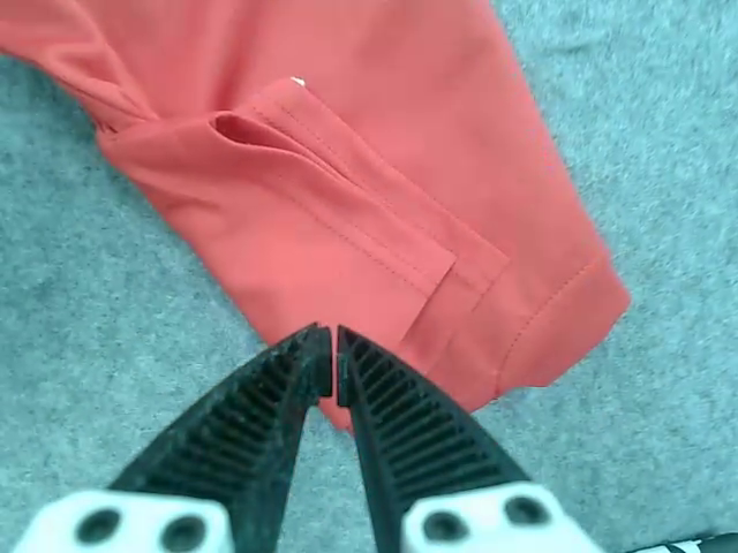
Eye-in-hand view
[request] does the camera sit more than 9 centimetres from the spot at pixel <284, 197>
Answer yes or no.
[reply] yes
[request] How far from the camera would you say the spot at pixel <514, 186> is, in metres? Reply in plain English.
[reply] The camera is separated from the spot at pixel <514, 186> by 0.196 metres.
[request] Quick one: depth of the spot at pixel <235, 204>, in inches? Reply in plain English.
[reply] The spot at pixel <235, 204> lies at roughly 7.2 inches from the camera.
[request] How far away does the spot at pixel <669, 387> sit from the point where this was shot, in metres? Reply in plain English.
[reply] The spot at pixel <669, 387> has a depth from the camera of 0.235 metres.
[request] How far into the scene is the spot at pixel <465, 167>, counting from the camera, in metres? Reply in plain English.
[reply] The range from the camera to the spot at pixel <465, 167> is 0.195 metres.
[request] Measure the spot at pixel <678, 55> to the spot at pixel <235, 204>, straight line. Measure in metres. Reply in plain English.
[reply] As the crow flies, the spot at pixel <678, 55> to the spot at pixel <235, 204> is 0.177 metres.
